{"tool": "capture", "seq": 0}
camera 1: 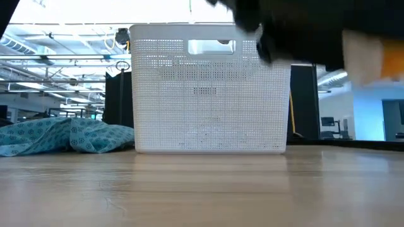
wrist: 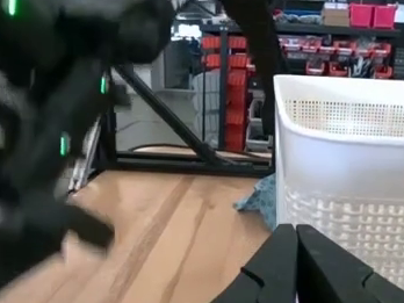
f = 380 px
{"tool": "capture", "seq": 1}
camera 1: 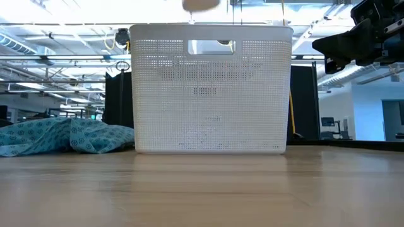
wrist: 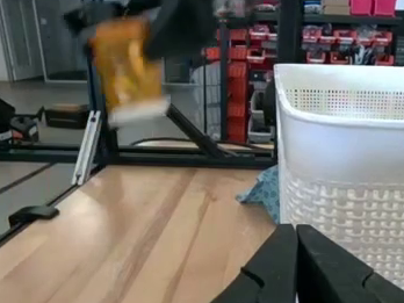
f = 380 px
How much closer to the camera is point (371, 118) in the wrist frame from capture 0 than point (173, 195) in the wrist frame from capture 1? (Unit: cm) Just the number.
24.0
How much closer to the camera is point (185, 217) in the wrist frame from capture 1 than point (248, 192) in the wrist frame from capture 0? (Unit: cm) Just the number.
11.6
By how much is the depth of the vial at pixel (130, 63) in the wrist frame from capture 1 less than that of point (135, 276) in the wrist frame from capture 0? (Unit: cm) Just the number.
12.4
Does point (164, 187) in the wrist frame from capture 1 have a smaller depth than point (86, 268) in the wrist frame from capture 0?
no
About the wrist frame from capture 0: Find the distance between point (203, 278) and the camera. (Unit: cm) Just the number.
41.7
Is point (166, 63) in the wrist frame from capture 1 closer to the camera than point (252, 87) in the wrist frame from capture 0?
yes
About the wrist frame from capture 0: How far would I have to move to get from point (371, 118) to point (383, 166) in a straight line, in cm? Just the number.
28.3
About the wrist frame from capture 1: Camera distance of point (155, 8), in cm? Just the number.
34.2
